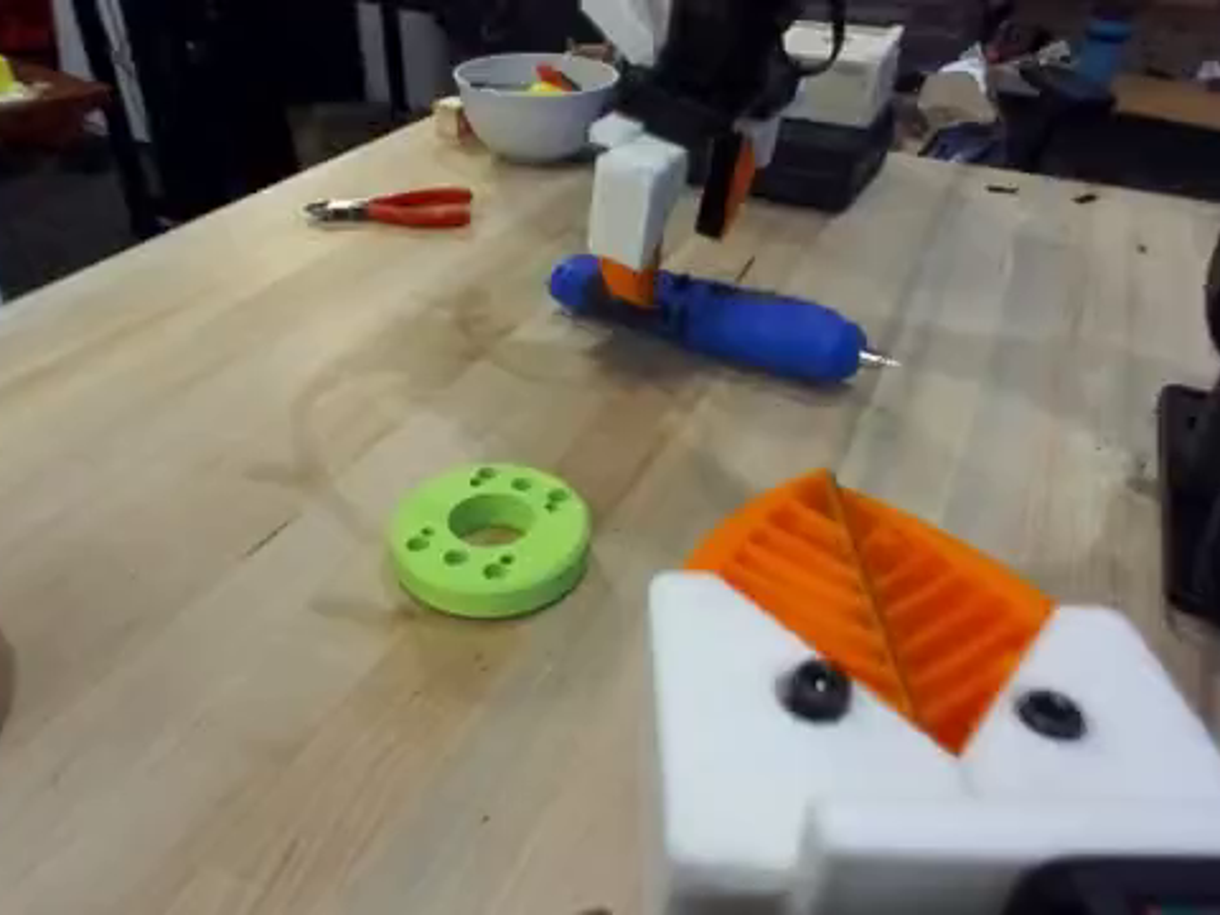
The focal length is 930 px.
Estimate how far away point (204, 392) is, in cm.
53.2
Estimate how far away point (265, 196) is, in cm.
78.7
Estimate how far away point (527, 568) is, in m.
0.39
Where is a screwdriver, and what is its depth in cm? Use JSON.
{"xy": [779, 334], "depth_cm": 53.3}
